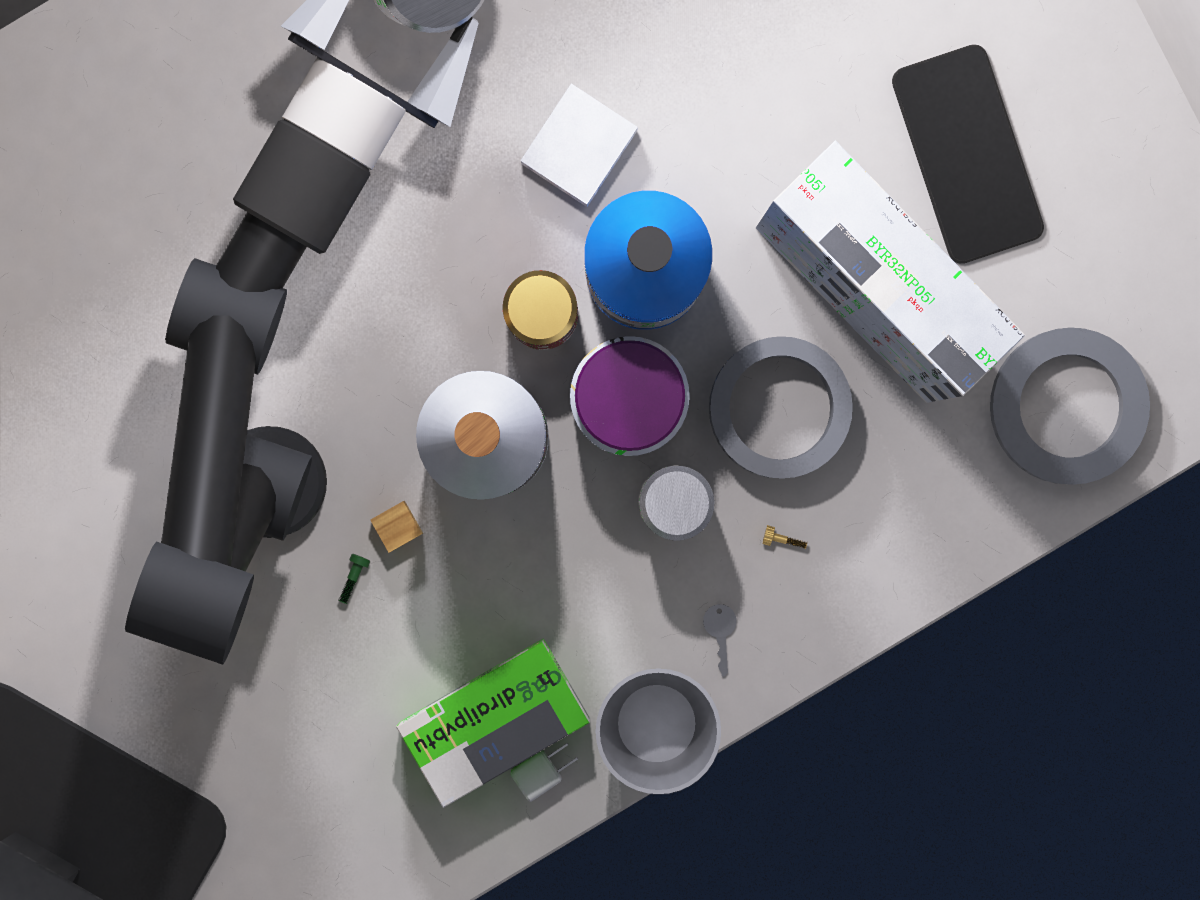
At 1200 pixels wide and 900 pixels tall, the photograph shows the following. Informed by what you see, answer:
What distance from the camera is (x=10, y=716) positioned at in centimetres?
304.1

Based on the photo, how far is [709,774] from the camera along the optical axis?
12.939 feet

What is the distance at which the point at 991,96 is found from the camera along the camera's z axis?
9.986ft

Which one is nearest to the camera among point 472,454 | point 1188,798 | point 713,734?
point 472,454

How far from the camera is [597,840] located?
12.938 feet

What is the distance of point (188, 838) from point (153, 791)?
4.3cm

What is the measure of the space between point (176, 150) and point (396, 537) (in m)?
0.33

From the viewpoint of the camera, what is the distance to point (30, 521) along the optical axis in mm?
3051

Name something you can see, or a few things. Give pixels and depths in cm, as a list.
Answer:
- key (720,630): 304.7 cm
- phone (967,154): 304.4 cm

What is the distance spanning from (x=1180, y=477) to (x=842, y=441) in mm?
1015

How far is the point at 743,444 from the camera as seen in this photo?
3.00 m

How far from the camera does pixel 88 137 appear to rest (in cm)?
305.2

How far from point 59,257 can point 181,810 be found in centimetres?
41.9

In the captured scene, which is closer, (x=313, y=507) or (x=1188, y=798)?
(x=313, y=507)

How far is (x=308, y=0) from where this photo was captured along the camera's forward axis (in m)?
2.85

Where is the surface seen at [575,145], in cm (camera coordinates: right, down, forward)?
(-1.8, -22.3, 301.7)

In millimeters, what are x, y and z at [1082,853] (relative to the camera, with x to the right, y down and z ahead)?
(462, 386, 3944)

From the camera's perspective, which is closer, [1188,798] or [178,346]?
[178,346]
